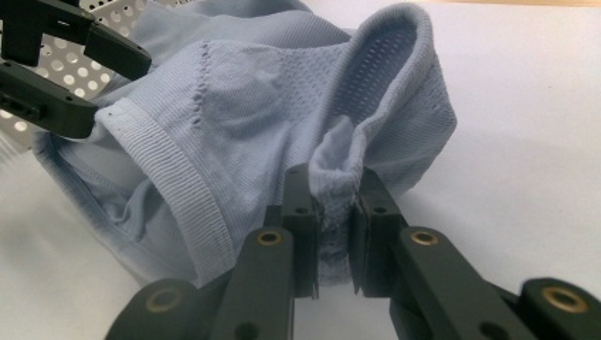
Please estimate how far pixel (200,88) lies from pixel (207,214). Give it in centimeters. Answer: Approx. 4.6cm.
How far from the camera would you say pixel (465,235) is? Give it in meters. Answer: Approx. 0.154m.
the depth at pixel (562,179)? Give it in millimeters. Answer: Approx. 164mm.
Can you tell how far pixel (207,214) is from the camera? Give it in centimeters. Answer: Approx. 9.8cm.
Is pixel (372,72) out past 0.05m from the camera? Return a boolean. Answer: True
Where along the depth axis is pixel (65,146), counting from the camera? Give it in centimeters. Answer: Approx. 16.7cm.
